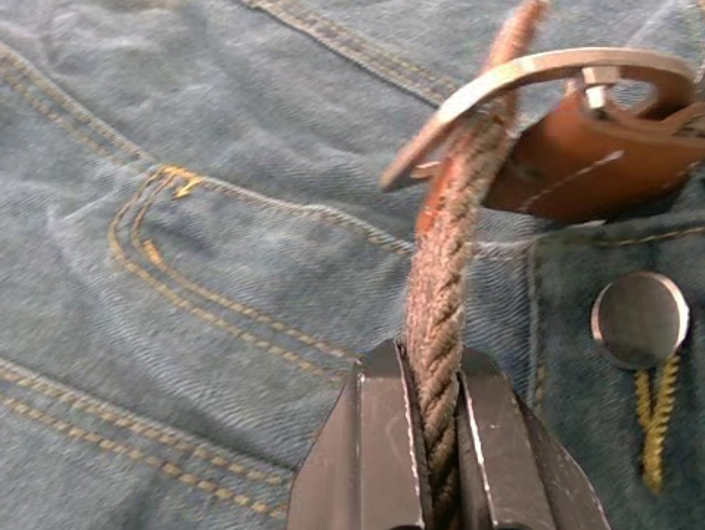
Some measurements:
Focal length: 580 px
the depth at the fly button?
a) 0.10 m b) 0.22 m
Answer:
a
